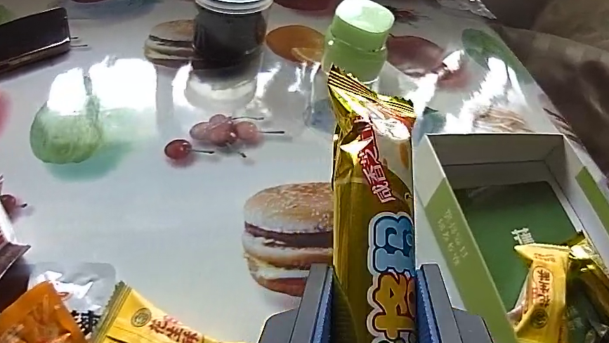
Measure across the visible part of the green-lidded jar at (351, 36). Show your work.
True size ≈ 4.9 cm
Endpoints: (327, 31), (385, 45)
Size in pixels = √((385 - 327)² + (45 - 31)²) = 60 px
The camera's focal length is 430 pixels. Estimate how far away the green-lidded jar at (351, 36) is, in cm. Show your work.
Distance from the camera = focal length · true size / size in pixels = 430 · 4.9 / 60 = 35.1 cm
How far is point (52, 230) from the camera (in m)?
0.207
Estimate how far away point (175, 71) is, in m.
0.324
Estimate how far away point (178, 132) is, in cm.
28.5
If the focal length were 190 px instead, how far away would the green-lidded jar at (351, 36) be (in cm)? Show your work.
Distance from the camera = focal length · true size / size in pixels = 190 · 4.9 / 60 = 15.5 cm
